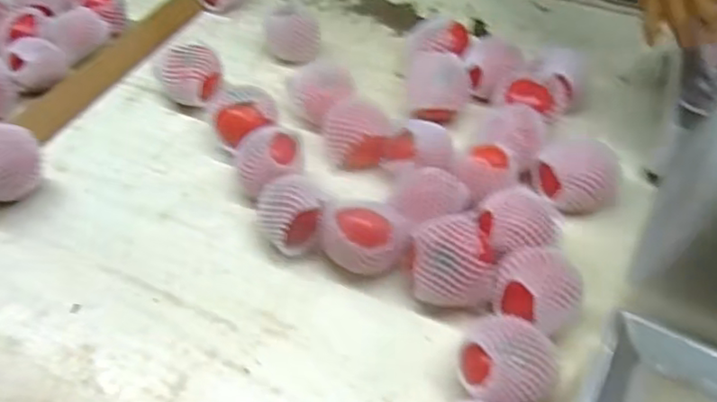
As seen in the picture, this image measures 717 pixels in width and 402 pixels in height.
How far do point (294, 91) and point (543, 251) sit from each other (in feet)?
1.292

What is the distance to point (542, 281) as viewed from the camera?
636 mm

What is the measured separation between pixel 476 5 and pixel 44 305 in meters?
0.804

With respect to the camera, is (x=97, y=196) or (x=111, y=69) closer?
(x=97, y=196)

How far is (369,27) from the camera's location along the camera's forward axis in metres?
1.014

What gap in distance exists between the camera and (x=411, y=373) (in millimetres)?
623

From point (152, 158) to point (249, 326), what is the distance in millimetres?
278

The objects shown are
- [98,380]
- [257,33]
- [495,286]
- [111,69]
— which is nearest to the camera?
[98,380]

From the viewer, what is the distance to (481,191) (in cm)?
74.4

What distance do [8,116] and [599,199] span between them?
2.490ft

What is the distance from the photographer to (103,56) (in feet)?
3.004

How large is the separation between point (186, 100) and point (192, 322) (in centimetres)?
33.0

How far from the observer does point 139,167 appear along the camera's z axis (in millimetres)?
786

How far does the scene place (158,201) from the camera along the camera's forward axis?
756 mm

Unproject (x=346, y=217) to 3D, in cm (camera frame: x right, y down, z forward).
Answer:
(-1.4, 1.7, 66.7)

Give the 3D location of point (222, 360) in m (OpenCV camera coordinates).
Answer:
(-0.136, 0.158, 0.622)

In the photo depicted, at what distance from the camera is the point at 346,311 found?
67.1 cm

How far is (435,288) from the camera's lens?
651 mm

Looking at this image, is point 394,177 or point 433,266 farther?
point 394,177

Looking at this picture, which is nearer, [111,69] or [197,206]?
[197,206]

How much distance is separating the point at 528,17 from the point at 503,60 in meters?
0.210

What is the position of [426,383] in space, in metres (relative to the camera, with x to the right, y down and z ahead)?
(0.063, 0.174, 0.615)

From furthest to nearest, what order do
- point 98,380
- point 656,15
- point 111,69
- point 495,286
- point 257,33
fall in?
point 257,33 > point 111,69 > point 656,15 > point 495,286 > point 98,380
